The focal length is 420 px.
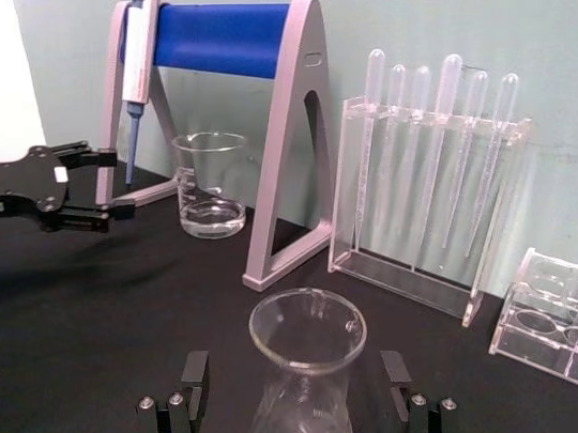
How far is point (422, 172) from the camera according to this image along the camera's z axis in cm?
44.1

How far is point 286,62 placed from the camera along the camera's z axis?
1.262ft

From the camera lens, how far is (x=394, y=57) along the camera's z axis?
0.43m

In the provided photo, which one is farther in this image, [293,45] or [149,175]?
[149,175]

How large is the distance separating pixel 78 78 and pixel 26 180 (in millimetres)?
563

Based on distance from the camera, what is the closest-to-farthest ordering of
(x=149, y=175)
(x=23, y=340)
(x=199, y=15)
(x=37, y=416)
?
(x=37, y=416)
(x=23, y=340)
(x=199, y=15)
(x=149, y=175)

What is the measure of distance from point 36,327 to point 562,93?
49.5cm

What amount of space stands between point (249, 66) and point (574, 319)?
1.249 ft

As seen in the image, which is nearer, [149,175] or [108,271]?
[108,271]

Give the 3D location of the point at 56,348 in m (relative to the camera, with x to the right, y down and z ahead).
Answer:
(-0.197, 0.112, 0.344)

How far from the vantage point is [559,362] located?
34.4cm

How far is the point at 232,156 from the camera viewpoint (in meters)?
0.50

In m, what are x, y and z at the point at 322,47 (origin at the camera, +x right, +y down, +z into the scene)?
(0.032, -0.160, 0.405)

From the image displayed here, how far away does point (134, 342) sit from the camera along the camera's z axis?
354mm

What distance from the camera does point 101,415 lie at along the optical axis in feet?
0.94

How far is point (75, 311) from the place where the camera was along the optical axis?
0.39 m

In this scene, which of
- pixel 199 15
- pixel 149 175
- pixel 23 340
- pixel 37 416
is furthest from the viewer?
pixel 149 175

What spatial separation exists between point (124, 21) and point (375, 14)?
11.57 inches

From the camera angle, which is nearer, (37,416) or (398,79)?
(37,416)

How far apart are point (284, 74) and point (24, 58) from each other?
0.81 metres

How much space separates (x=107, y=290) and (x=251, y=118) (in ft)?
0.98

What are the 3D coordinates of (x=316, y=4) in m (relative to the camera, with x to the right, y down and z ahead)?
(0.024, -0.187, 0.379)

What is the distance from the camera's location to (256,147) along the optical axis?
0.60 m
